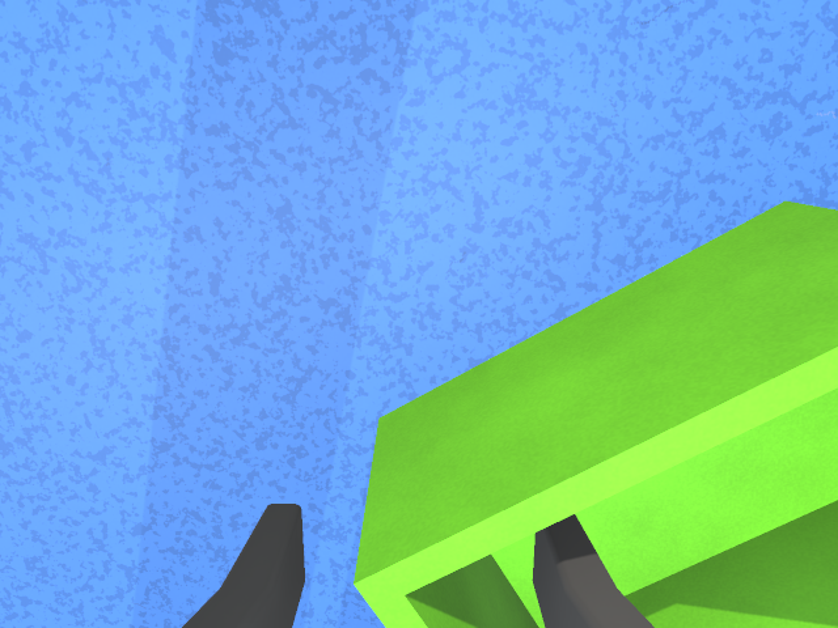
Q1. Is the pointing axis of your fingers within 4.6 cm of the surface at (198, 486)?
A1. no

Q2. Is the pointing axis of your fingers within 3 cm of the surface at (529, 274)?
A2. no

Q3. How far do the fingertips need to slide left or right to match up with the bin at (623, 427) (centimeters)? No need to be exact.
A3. right 3 cm

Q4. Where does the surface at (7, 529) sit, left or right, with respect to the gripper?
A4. left

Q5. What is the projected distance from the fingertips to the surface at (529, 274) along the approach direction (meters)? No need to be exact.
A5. 0.03 m

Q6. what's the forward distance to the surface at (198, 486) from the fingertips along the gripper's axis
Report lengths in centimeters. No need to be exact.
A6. 3 cm

